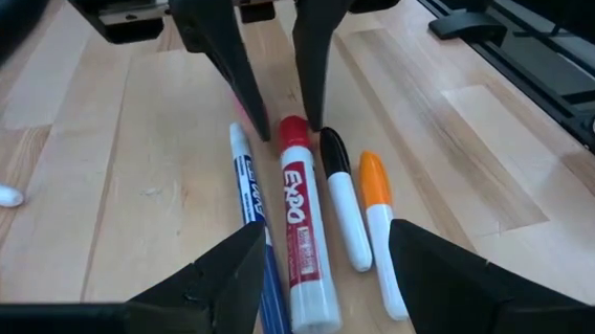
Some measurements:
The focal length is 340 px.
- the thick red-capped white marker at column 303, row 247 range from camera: 14 cm
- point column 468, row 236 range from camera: 16 cm
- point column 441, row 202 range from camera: 17 cm
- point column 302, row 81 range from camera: 19 cm
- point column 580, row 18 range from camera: 184 cm
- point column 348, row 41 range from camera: 29 cm
